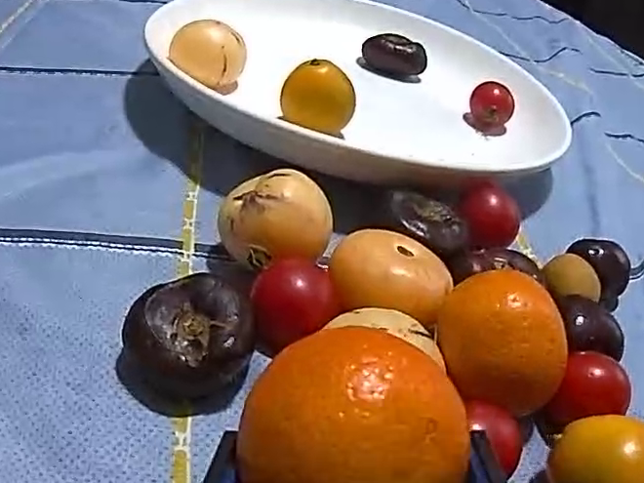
[request] If the wrinkled dark-purple round fruit located at (607,259) were turned to face the dark purple fruit located at (190,329), would it be facing to the left or right in the photo?
[reply] Left
[request] In the camera view, does sliding the wrinkled dark-purple round fruit located at (607,259) away from the dark purple fruit located at (190,329) mean moving it right or left?
[reply] Right
